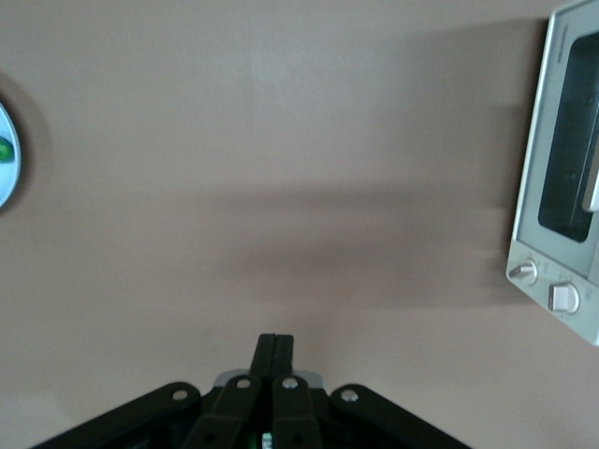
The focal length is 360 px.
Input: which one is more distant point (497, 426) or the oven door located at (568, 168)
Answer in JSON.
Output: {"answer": "point (497, 426)"}
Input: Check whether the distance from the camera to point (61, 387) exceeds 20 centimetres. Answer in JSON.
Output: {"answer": true}
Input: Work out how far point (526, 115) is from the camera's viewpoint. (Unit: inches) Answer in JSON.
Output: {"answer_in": 19.9}
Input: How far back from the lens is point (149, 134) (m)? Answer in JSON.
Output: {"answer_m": 0.504}
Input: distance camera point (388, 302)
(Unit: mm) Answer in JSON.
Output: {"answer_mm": 584}
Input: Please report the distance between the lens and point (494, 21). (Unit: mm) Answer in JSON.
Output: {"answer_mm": 470}
